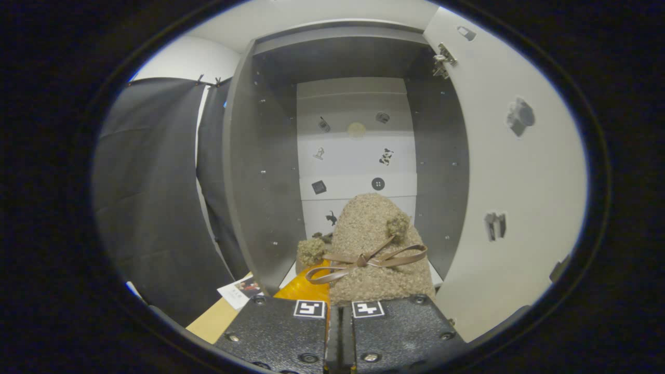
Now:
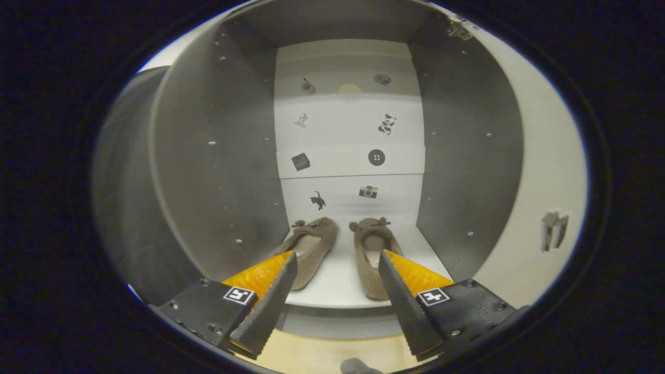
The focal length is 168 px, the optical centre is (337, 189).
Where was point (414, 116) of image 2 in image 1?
[407, 148]
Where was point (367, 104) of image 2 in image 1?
[370, 141]
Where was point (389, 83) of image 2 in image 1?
[388, 121]
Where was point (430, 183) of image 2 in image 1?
[420, 202]
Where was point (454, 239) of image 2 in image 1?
[438, 244]
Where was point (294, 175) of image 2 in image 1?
[313, 197]
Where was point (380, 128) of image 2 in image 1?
[381, 160]
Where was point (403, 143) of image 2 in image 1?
[399, 172]
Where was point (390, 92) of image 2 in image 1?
[388, 129]
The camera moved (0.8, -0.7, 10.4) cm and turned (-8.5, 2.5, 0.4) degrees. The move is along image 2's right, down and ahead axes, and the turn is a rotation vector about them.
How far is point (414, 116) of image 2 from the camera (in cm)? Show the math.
Same point in image 1: (407, 148)
Lens distortion: too large to triangulate
Depth ~ 32.5 cm
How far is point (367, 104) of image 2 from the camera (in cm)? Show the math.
Same point in image 1: (370, 141)
Lens distortion: too large to triangulate
Depth ~ 32.5 cm
